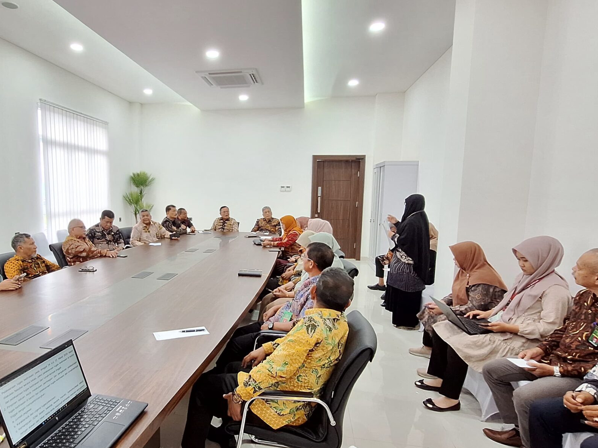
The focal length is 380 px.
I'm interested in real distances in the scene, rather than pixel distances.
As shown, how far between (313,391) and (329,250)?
1.04 meters

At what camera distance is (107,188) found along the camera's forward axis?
7.49 m

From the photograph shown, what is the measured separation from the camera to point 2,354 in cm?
146

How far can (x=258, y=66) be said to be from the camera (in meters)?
5.42

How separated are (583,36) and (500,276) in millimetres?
1835

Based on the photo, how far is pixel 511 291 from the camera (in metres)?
2.84

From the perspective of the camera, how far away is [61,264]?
13.9ft

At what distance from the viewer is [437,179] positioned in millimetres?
5739

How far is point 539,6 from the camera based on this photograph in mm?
3590

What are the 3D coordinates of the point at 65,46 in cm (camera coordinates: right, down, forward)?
(-337, -256, 504)

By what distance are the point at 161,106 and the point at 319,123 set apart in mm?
3633

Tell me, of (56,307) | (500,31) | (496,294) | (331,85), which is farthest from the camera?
(331,85)

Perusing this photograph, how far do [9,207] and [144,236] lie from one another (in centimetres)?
197

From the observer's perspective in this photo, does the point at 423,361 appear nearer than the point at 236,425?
No

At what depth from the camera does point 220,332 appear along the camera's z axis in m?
1.95

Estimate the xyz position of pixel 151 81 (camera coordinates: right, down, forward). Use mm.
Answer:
(-2784, -2657, 6776)

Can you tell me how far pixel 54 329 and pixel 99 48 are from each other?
191 inches

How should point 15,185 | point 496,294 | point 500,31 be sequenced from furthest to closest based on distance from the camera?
point 15,185 → point 500,31 → point 496,294

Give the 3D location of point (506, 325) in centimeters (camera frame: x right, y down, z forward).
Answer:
(125, 64, 260)

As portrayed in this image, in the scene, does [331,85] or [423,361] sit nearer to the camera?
[423,361]

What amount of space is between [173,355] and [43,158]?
18.5 ft

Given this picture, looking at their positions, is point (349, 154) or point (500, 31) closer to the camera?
point (500, 31)

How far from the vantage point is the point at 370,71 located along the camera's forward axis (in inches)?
260
